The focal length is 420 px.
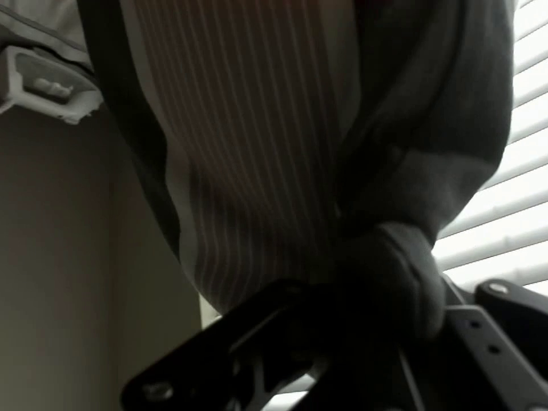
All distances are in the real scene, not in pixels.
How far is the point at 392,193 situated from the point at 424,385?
4.8 centimetres

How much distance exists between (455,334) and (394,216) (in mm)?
33

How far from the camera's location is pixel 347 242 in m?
0.107

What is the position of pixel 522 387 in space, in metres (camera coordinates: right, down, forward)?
(0.045, 0.033, 0.073)

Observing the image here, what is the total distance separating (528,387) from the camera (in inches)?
2.88

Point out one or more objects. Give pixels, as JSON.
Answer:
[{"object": "striped pillow", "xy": [252, 131]}]

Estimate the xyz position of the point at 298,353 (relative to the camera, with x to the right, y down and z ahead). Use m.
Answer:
(0.007, 0.043, 0.122)

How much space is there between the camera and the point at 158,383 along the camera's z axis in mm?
86

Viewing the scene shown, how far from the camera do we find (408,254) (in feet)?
0.324

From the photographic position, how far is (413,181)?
0.112m

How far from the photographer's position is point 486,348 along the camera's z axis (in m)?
0.087

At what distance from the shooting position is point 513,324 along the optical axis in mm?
106

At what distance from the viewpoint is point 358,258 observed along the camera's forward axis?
3.98 inches
